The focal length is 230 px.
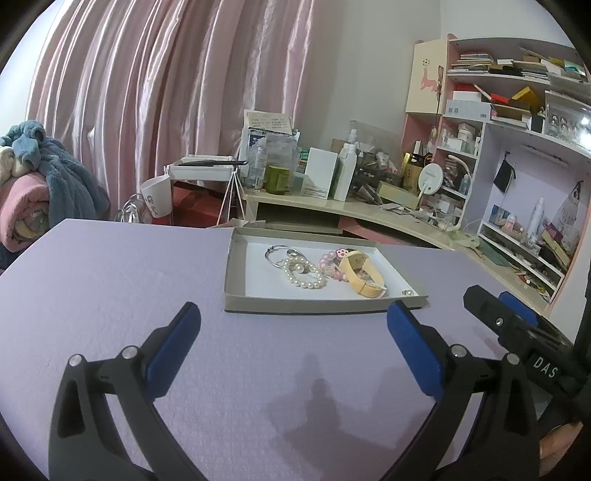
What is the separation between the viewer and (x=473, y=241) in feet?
2.420

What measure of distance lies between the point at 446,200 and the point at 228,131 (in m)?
1.123

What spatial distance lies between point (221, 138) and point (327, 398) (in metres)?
1.033

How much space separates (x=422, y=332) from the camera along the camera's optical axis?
71mm

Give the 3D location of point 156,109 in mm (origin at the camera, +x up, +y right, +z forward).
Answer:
(573, -597, 725)

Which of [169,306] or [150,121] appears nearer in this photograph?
[169,306]

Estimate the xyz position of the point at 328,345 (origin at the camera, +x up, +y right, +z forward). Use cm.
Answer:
(-11.3, 3.7, 22.9)

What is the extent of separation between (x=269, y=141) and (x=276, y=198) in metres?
0.212

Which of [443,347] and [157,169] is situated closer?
[443,347]

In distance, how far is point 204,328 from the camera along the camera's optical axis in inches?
8.52

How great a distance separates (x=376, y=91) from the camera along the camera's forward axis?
1.015 metres

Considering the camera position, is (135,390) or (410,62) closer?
(135,390)

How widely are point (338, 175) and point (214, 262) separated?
26.97 inches

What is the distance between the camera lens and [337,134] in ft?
3.578

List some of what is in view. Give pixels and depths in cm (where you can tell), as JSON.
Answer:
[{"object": "lilac table", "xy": [110, 296], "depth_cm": 21.0}, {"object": "silver hoop", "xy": [275, 255]}, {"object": "yellow strap", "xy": [360, 273]}]

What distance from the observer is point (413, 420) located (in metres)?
0.143

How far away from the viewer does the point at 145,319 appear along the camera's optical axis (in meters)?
0.202

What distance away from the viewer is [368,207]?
36.31 inches
